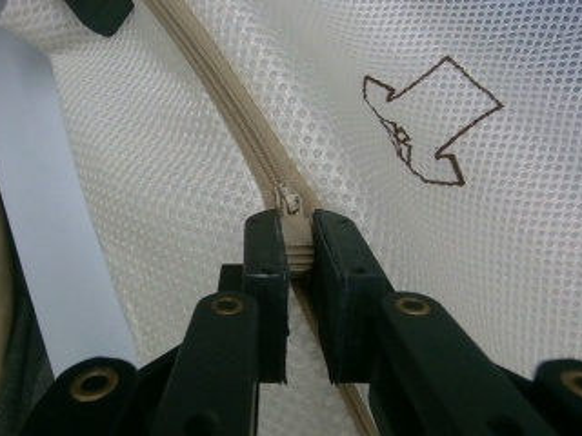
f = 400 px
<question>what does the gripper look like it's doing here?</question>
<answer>Gripping a zipper pull, likely to open or close the zipper.</answer>
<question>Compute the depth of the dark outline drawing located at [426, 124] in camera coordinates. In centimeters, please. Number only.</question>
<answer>19</answer>
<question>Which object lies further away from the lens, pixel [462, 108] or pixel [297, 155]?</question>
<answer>pixel [462, 108]</answer>
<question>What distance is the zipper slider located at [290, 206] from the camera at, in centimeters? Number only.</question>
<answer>10</answer>
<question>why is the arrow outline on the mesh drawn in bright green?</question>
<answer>It's not green, it's dark brown.</answer>
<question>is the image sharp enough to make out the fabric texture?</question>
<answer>Yes, it's a bit soft and grainy, but the mesh texture is still visible.</answer>
